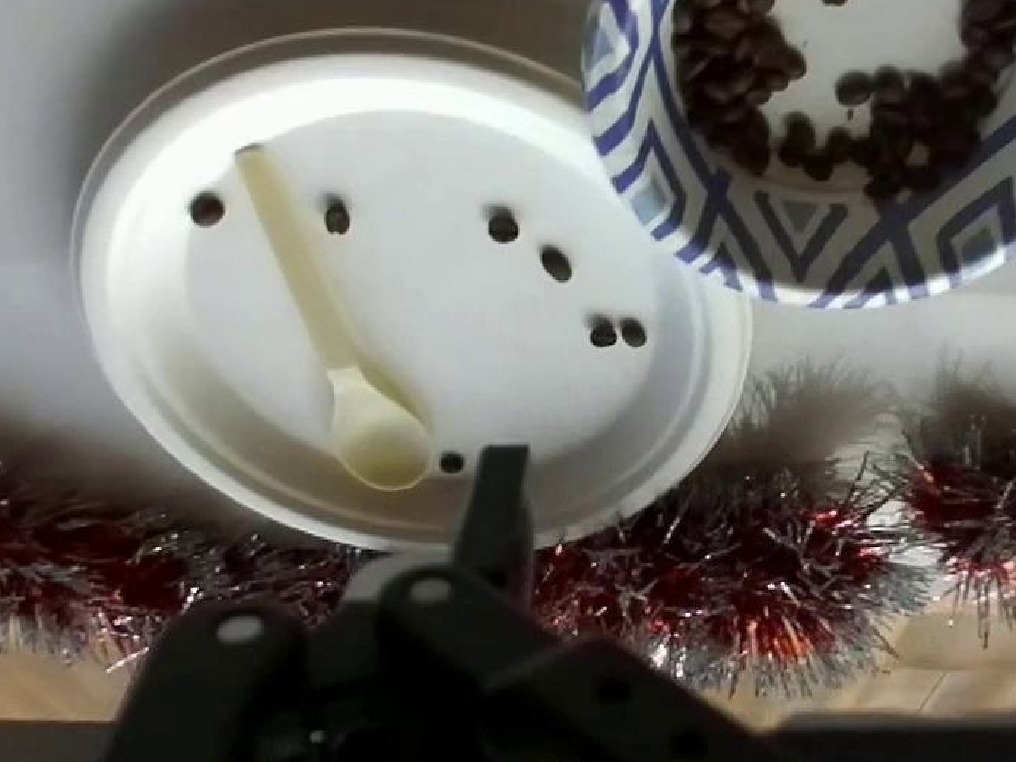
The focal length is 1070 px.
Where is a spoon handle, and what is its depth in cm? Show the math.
Pixel: (313, 298)
Edges: (246, 147), (343, 367)
Span in the image = √((343 − 246)² + (367 − 147)²) = 240 px
Actual span ≈ 8.4 cm
Depth = focal length × actual span / span in the image = 1070 × 8.4 / 240 = 37.5 cm
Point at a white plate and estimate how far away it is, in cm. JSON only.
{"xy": [416, 126], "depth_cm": 32.6}
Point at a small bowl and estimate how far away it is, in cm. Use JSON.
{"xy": [799, 243], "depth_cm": 32.3}
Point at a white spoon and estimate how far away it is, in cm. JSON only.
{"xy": [377, 432], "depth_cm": 40.2}
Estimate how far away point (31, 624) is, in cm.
43.0
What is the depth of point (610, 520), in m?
0.42
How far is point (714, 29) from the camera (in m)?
0.29
